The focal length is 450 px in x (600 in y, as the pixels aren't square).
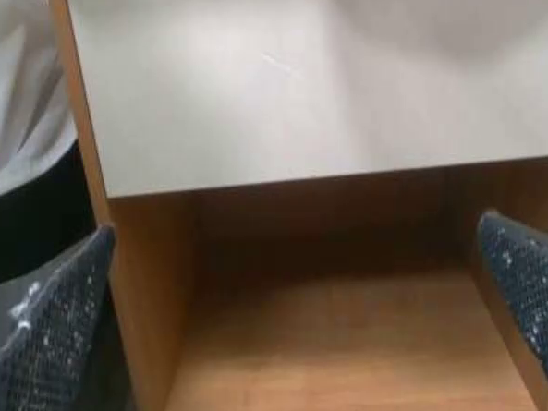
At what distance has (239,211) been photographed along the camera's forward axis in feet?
2.24

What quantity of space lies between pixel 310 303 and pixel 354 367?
3.82 inches

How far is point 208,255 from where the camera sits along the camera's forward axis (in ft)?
2.20

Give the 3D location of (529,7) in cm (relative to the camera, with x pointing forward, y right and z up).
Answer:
(30.7, 17.4, 10.1)

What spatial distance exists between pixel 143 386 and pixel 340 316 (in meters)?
0.24

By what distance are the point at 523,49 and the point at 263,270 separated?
0.40 m

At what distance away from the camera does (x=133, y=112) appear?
342 mm

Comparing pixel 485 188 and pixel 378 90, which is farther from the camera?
pixel 485 188

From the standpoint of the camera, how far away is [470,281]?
58.5cm

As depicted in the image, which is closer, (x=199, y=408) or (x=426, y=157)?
(x=426, y=157)

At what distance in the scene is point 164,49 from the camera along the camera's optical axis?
32.4 centimetres

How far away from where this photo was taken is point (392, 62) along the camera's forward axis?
12.76 inches

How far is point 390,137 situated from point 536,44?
109 mm

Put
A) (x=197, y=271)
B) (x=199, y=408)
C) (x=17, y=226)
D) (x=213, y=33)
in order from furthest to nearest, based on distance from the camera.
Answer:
1. (x=197, y=271)
2. (x=199, y=408)
3. (x=17, y=226)
4. (x=213, y=33)

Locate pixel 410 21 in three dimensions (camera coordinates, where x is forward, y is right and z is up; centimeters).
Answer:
(31.4, 9.5, 9.6)

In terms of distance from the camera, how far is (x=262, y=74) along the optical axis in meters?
0.33

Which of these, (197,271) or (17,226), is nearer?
(17,226)

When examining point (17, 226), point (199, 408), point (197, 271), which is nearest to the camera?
point (17, 226)

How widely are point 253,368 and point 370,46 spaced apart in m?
0.31

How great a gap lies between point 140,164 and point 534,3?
0.30 meters

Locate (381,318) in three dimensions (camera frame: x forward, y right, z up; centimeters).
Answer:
(55.2, 13.0, -10.3)

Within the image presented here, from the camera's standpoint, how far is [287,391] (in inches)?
19.35

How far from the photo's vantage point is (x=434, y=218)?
678 millimetres
